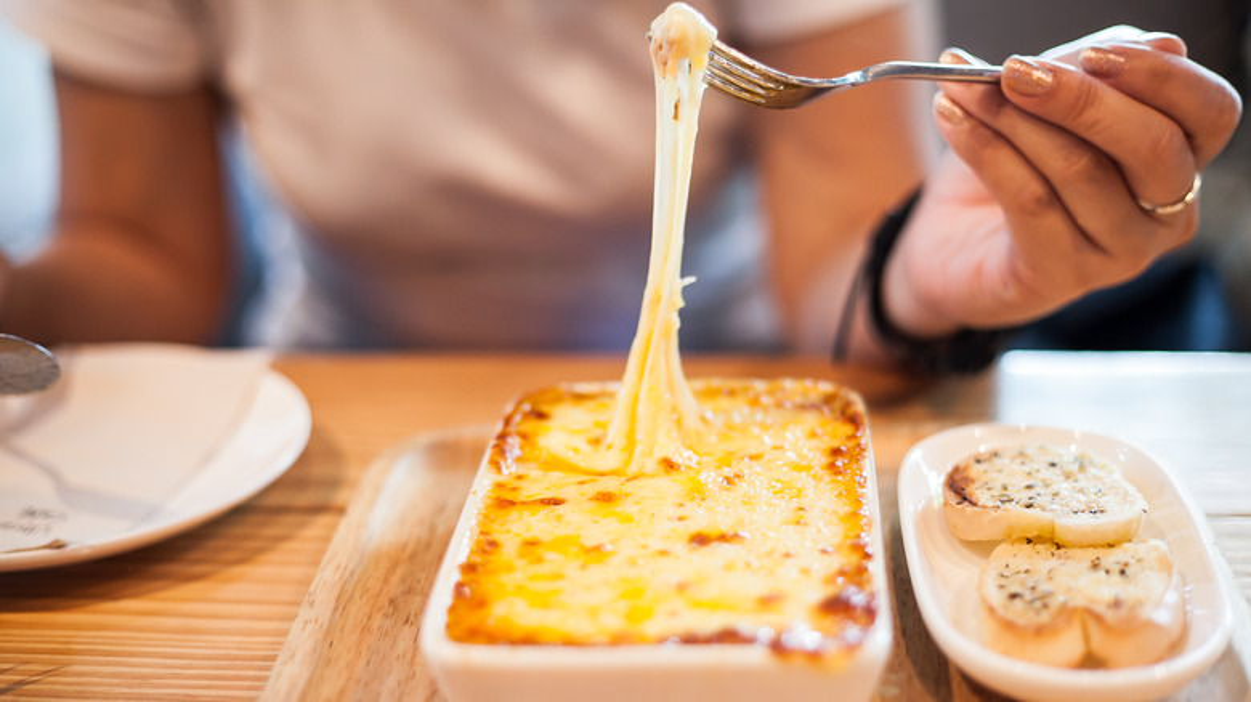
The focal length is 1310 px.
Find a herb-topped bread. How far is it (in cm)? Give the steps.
Pixel: (1041, 497)
Edges: (943, 489), (1145, 505)
Span in pixels = √((1145 − 943)² + (505 − 489)²) = 203 px
Real span ≈ 6.0 cm
Distance from the camera = focal length × real span ÷ span in pixels = 1310 × 6.0 ÷ 203 = 38.7 cm
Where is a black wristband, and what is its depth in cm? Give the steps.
Pixel: (900, 342)
Edges: (866, 255), (963, 372)
Span in pixels = √((963 − 866)² + (372 − 255)²) = 152 px
Real span ≈ 6.0 cm
Distance from the camera = focal length × real span ÷ span in pixels = 1310 × 6.0 ÷ 152 = 51.7 cm
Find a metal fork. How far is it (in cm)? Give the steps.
Pixel: (801, 88)
Edges: (704, 79), (1003, 69)
Span in pixels = √((1003 − 704)² + (79 − 69)²) = 299 px
Real span ≈ 9.0 cm
Distance from the camera = focal length × real span ÷ span in pixels = 1310 × 9.0 ÷ 299 = 39.4 cm
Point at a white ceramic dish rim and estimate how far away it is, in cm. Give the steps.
Pixel: (632, 653)
Edges: (424, 611), (892, 627)
Span in pixels = √((892 − 424)² + (627 − 611)²) = 468 px
Real span ≈ 11.3 cm
Distance from the camera = focal length × real span ÷ span in pixels = 1310 × 11.3 ÷ 468 = 31.6 cm
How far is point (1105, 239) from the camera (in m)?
0.412
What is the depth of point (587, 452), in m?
0.414
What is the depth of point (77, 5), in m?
0.615
